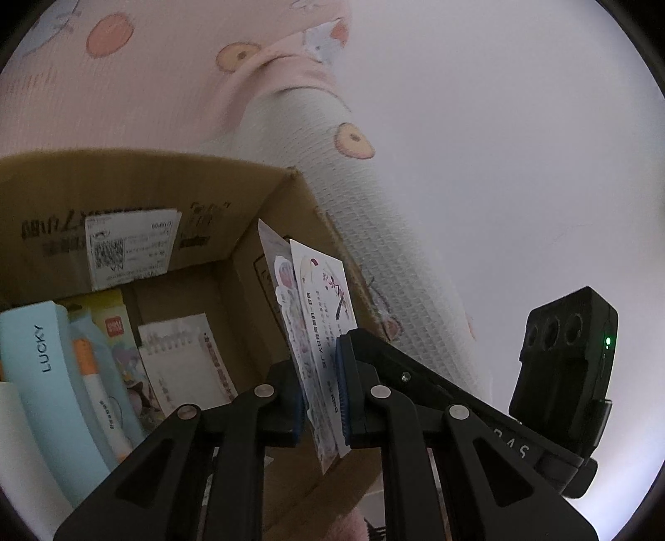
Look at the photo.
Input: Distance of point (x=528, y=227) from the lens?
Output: roughly 28.2 cm
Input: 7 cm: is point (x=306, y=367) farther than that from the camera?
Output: yes
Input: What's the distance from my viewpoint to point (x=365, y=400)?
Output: roughly 7.4 cm
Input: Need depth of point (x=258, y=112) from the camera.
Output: roughly 27.8 cm
